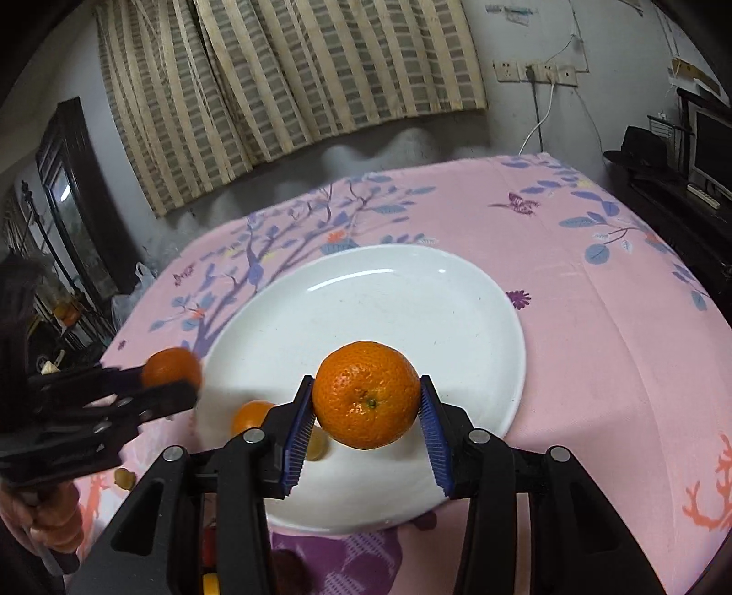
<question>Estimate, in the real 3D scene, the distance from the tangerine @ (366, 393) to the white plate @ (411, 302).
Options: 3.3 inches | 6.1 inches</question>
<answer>6.1 inches</answer>
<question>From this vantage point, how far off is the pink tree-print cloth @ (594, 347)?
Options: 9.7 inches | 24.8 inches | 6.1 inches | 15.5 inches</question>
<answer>6.1 inches</answer>
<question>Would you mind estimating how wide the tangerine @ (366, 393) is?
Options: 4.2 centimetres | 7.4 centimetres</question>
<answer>4.2 centimetres</answer>
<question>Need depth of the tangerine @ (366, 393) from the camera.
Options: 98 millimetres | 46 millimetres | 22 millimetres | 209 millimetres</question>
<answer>98 millimetres</answer>
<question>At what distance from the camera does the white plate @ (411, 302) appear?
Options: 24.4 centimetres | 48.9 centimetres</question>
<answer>24.4 centimetres</answer>
